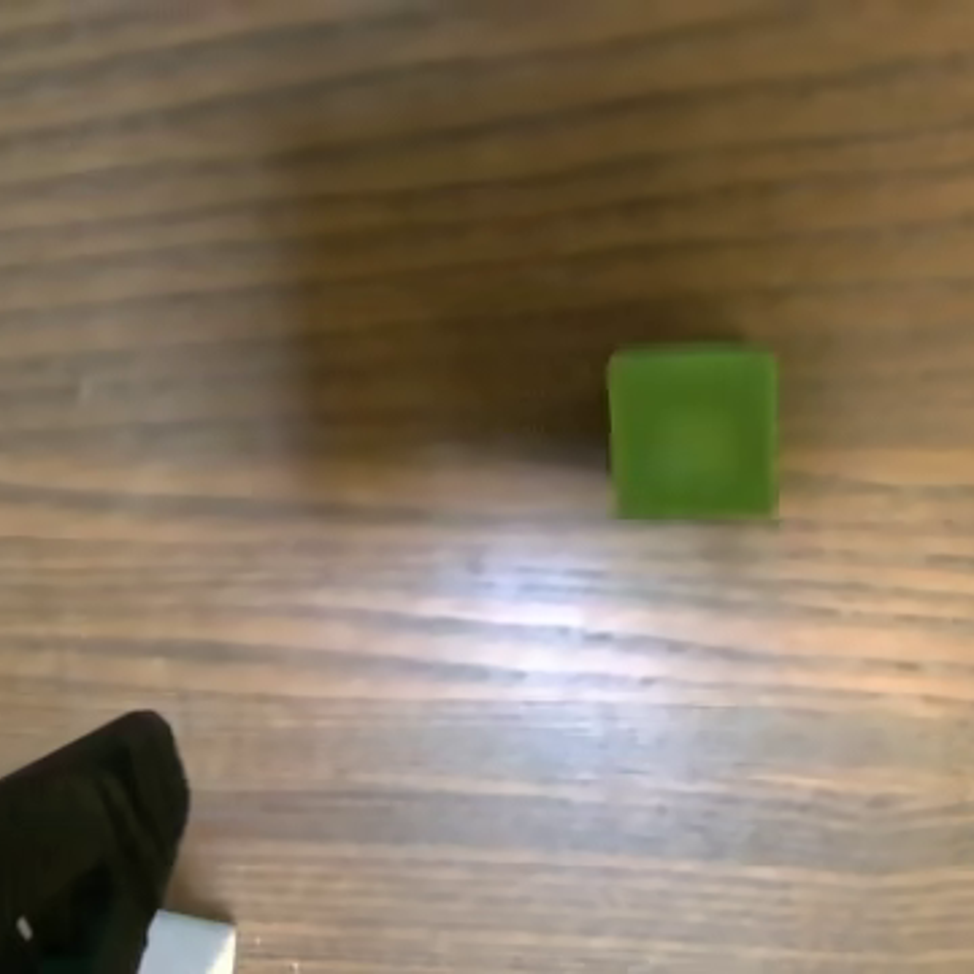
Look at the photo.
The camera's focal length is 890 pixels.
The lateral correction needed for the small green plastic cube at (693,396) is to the right.
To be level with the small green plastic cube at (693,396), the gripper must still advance 5.8 cm.
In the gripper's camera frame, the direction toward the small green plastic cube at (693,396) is up.
